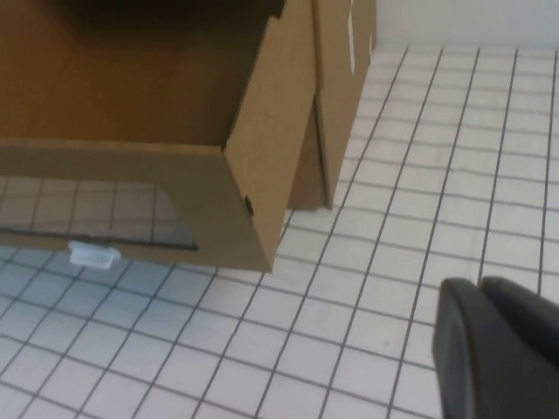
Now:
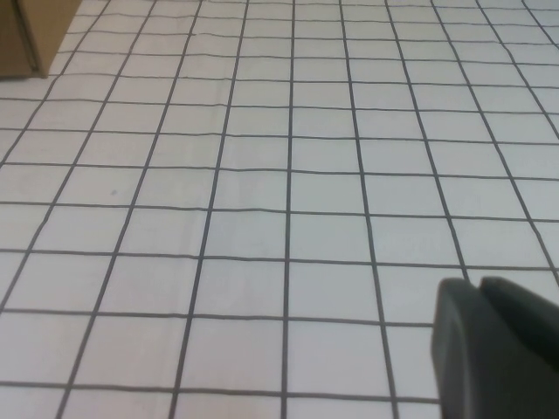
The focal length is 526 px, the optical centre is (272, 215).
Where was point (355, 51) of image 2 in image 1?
out of view
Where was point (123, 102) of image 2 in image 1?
[391, 244]
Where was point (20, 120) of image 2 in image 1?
[315, 253]
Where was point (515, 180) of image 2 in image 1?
out of view
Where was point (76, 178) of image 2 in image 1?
[358, 322]
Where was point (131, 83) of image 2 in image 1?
[397, 223]
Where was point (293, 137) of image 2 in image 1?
hidden
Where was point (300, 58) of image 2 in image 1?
[554, 209]
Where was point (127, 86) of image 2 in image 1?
[394, 227]
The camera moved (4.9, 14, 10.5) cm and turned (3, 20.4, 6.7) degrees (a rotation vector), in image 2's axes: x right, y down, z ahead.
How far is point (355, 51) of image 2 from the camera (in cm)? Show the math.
In image 1: out of view, so can't triangulate
Depth ~ 46.8 cm
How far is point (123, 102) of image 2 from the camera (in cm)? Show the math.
In image 1: (391, 244)
Lens distortion: small
Corrected for the turn = (391, 244) rotated by (-3, -20.4, -6.7) degrees = (206, 268)
Shift in y = 268 - 102 = 166 px
Pixels from centre = 268 - 215 = 53 px
Depth = (focal length * move down - pixels from centre * move ahead) / shift = (526 * 14 - 53 * 10.5) / 166 = (7364 - 556.5) / 166 = 6807.5 / 166 = 41.0 cm
